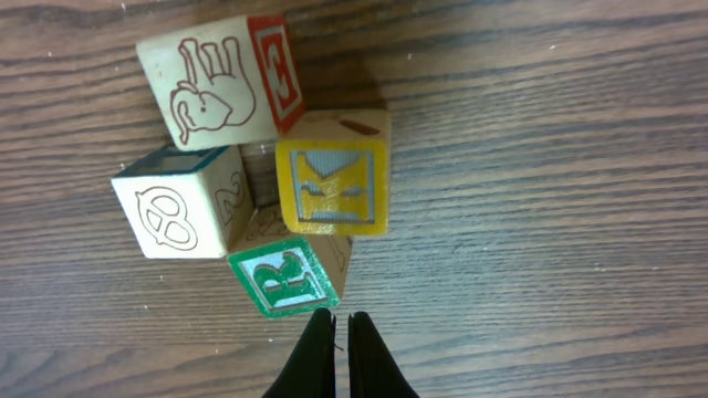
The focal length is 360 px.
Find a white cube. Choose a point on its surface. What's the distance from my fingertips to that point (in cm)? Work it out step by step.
Where the fingertips would meet: pixel (350, 329), depth ≈ 9.5 cm
White cube: pixel (183, 194), depth ≈ 10.6 cm
Forward = object depth − fingertip depth = 10.6 − 9.5 = 1.1 cm
Right of the fingertips ≈ -5.0 cm
Down from the fingertips ≈ -3.6 cm
Total distance = √(forward² + right² + down²) = √(1.1² + (-5.0)² + (-3.6)²) = 6.3 cm
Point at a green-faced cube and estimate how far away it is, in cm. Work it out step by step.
Position in the image: (289, 265)
Edge pixels: (237, 245), (342, 293)
Apparent size = √((342 − 237)² + (293 − 245)²) = 115 px
Actual size ≈ 3.8 cm
Depth = focal length × actual size ÷ apparent size = 360 × 3.8 ÷ 115 = 11.9 cm
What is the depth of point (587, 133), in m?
0.11
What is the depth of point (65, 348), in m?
0.20
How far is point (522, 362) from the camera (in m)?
0.16
